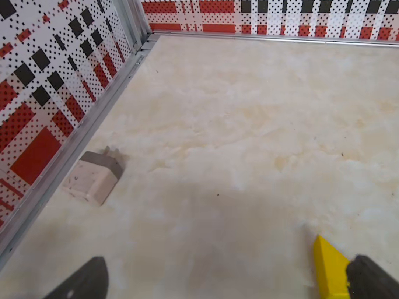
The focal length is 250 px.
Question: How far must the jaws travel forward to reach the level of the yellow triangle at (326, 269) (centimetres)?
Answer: 6.0 cm in the pointing direction.

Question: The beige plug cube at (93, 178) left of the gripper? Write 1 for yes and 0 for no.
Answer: 1

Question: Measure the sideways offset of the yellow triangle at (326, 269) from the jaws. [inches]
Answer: It comes to 2.9 in to the right.

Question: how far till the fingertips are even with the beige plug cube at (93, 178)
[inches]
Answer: Approx. 5.7 in.

